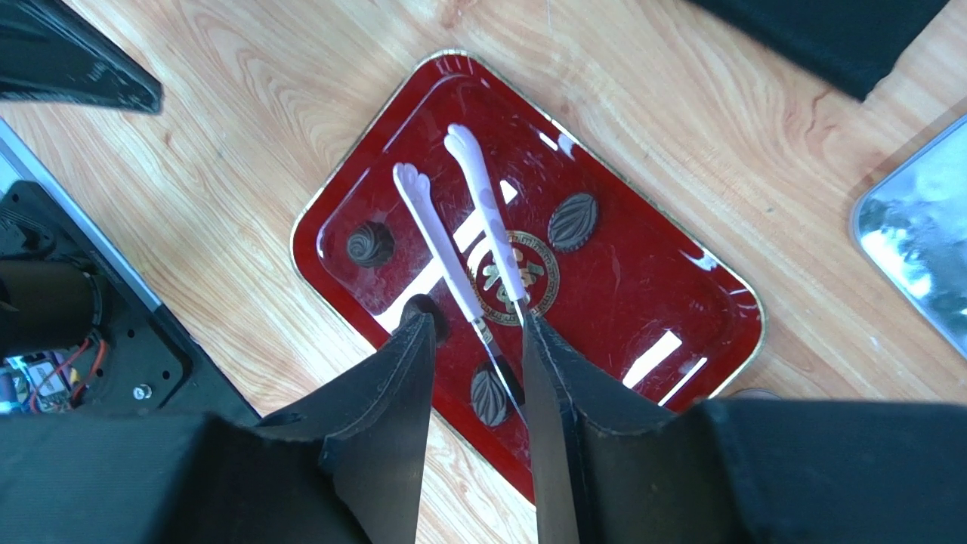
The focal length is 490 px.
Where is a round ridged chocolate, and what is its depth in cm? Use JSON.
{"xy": [576, 214], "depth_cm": 27.3}
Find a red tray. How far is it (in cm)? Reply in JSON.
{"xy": [643, 299], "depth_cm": 27.0}
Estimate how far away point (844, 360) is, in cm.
25.1
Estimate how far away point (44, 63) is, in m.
0.155
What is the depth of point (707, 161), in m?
0.263
